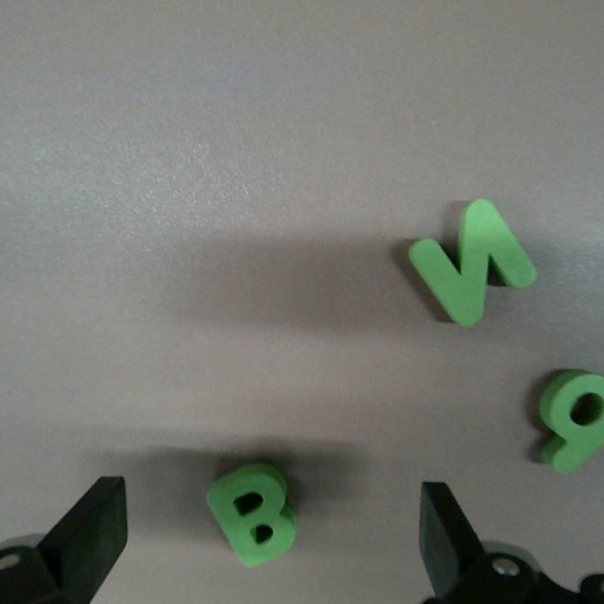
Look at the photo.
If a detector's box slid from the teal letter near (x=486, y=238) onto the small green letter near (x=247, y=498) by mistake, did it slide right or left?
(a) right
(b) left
(b)
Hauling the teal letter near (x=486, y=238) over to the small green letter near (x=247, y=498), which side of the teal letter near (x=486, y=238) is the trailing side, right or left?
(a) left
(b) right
(b)
